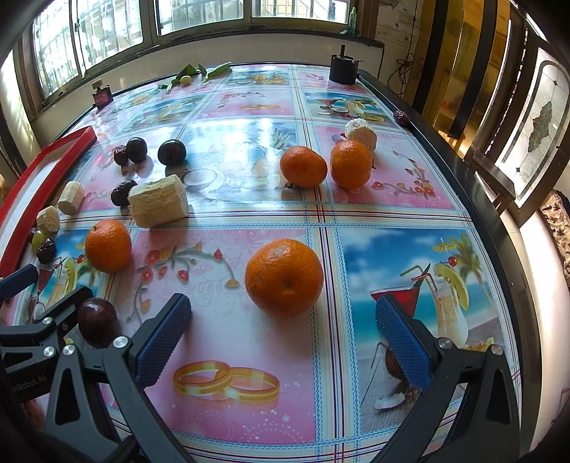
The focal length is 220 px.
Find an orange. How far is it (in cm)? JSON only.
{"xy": [284, 274], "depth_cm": 9.0}
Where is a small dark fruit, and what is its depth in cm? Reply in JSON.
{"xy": [119, 195], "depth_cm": 14.1}
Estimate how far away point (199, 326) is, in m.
0.102
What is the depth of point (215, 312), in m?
0.108
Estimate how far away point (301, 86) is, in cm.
32.5
